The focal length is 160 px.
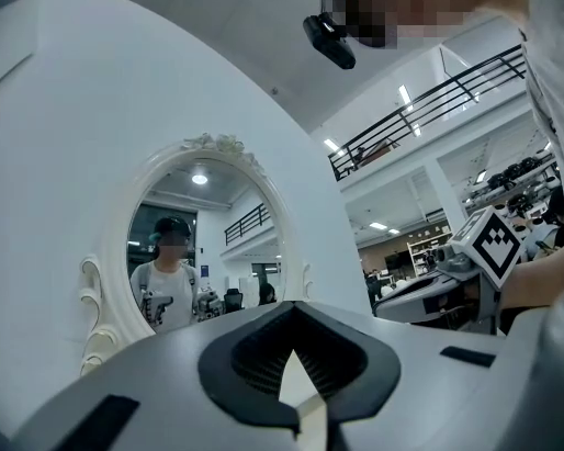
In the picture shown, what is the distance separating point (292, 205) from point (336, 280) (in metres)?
0.376

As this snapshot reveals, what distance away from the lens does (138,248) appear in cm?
30.7

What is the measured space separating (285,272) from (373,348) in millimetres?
506

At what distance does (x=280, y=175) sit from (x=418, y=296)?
0.601 metres

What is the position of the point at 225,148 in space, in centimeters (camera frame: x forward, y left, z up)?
(49.5, 18.5, 24.8)

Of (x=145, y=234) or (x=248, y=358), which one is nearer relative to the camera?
(x=248, y=358)

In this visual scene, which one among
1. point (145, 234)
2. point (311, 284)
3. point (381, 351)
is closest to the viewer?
point (381, 351)

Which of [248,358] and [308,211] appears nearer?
[248,358]

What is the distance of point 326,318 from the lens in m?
0.077

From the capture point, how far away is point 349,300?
71.2 centimetres

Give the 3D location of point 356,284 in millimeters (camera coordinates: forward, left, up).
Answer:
(795, -383, -313)

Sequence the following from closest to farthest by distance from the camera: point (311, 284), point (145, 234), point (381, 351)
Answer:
1. point (381, 351)
2. point (145, 234)
3. point (311, 284)

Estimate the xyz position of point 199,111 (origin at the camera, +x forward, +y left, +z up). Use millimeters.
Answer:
(489, 301, 406)

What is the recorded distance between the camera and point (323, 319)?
0.249 ft

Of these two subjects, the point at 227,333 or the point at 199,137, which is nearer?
the point at 227,333

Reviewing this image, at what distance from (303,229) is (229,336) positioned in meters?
0.575

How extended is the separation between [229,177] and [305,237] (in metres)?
0.348

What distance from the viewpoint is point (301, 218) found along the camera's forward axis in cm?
64.1

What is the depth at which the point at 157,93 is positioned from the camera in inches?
15.77

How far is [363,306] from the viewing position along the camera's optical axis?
791mm

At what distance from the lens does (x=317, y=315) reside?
0.266 ft

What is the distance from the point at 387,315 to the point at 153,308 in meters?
0.412

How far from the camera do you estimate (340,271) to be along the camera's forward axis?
2.381 feet
